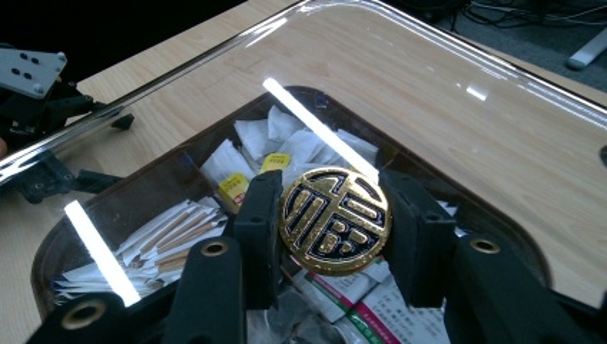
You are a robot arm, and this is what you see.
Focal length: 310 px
[request] Estimate how far from the lens point (x=262, y=257) is.
[reply] 2.9 inches
[request] How far from the camera would you say point (x=372, y=27) is?
[reply] 17.8 inches
[request] What's the front-to-back distance from the box at (x=49, y=251) to point (x=248, y=123), relative to the camera?
[reply] 2.7 inches
[request] Is the round gold knob at (x=335, y=220) less than 2.2 inches out from the lens?
[reply] no
[request] Estimate the camera's range to point (x=579, y=52).
[reply] 53.3 inches
[request] Could you estimate how far point (x=19, y=141) is from the camera?
[reply] 10.4 inches
[request] I need to know: is point (x=261, y=316) nearer the camera than point (x=216, y=138) is?
[reply] yes
